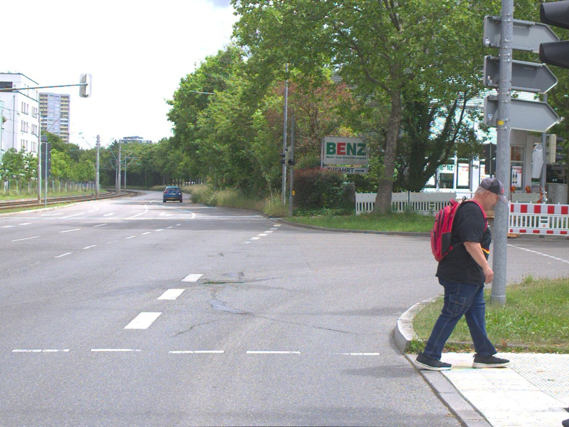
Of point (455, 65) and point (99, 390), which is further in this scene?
point (455, 65)

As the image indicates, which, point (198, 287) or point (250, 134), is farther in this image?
point (250, 134)

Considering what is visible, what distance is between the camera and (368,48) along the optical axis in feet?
149

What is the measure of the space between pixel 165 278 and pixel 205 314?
4781mm

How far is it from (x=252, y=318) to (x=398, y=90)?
109ft

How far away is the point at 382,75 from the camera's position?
162ft

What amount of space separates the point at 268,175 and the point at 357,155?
1556 cm

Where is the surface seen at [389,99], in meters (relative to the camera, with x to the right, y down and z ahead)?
(4.63, -5.02, 53.83)

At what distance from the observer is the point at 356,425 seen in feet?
26.1

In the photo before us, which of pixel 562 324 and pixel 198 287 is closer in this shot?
pixel 562 324

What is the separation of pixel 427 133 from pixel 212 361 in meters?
43.0

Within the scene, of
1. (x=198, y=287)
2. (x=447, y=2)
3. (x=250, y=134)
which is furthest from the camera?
(x=250, y=134)

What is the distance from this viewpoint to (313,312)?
14.5 meters

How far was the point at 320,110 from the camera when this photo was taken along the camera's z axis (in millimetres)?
60480

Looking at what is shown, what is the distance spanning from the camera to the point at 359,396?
913cm

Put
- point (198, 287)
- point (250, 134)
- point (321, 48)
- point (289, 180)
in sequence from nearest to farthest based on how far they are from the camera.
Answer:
1. point (198, 287)
2. point (321, 48)
3. point (289, 180)
4. point (250, 134)

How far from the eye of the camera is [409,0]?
44.0 meters

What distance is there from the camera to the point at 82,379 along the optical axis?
966 cm

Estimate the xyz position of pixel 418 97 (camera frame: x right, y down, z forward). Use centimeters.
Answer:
(549, -471, 4982)

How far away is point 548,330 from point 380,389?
330cm

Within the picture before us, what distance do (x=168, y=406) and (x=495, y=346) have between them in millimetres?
2890

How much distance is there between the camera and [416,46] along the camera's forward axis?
43.6 m

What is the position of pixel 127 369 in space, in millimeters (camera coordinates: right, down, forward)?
(-1303, 1285, 10123)
